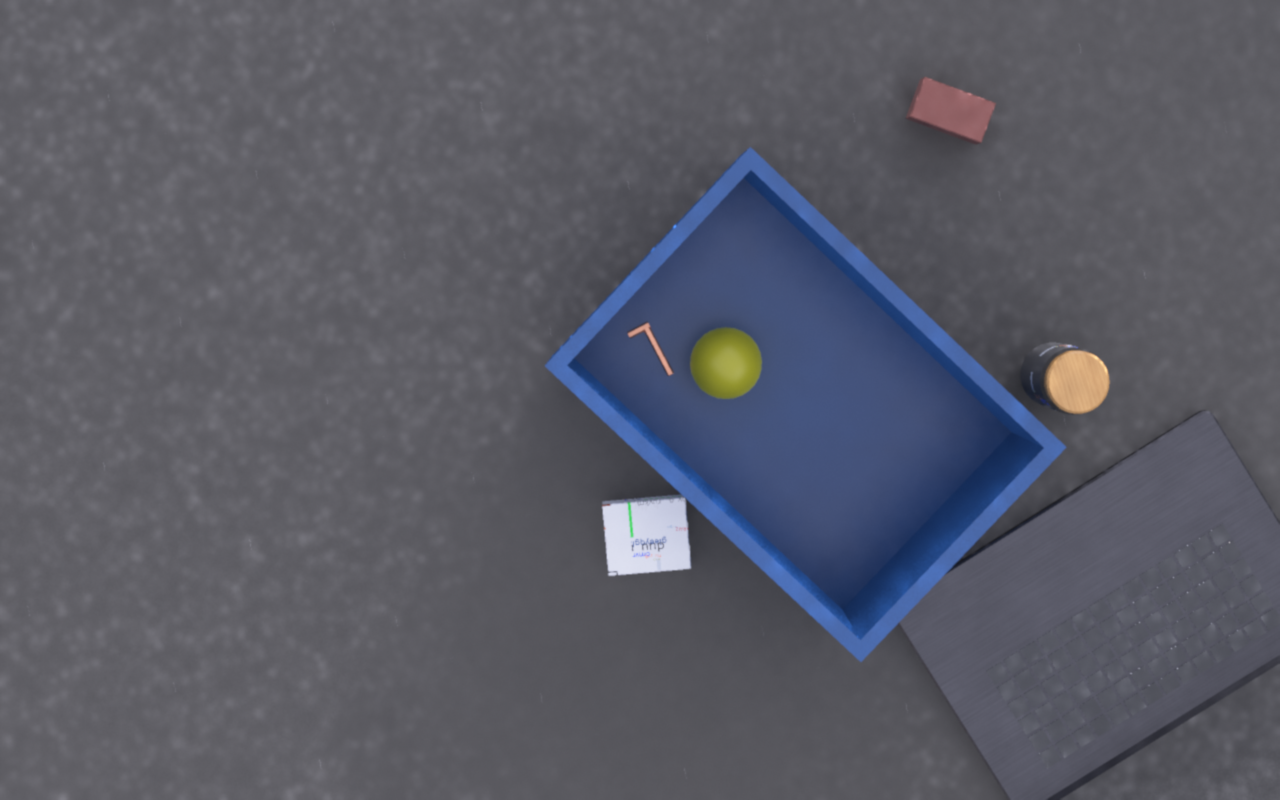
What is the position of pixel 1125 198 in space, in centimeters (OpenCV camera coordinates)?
(45.7, -19.0, 209.3)

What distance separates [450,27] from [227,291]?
325 mm

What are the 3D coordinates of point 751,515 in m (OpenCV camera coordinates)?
(0.106, 0.110, 2.108)

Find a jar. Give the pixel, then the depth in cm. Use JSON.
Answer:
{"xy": [1064, 378], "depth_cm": 197.5}

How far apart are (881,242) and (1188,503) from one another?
381 millimetres

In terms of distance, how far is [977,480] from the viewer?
2062 millimetres

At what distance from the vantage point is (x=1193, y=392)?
210.5cm

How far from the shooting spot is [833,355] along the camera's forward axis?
2.098 metres

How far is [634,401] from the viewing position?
210.1 centimetres

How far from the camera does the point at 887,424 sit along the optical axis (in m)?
2.103

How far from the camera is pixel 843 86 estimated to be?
2.084 m

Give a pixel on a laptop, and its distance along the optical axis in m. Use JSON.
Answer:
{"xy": [1122, 634], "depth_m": 2.108}

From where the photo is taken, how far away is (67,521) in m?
2.109

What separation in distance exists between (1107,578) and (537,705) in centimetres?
55.5

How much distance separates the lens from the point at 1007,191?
2.092 m

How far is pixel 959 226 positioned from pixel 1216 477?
340 millimetres
